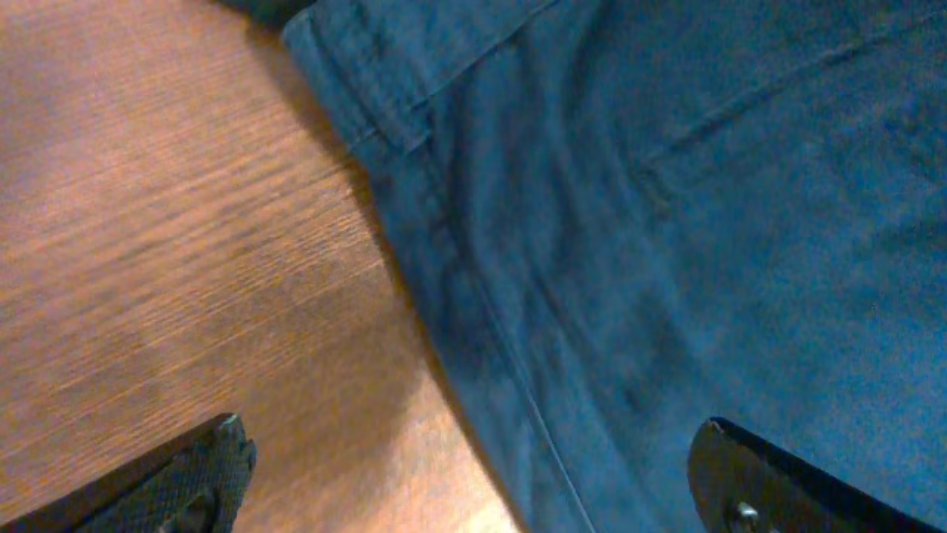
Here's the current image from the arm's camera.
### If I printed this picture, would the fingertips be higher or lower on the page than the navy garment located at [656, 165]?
In the picture, the fingertips appear lower than the navy garment located at [656, 165].

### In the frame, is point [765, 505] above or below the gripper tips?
In the frame, point [765, 505] is below the gripper tips.

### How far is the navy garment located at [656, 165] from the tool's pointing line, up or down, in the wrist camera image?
Moving 40 mm up aligns it.

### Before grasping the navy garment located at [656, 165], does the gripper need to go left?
No.

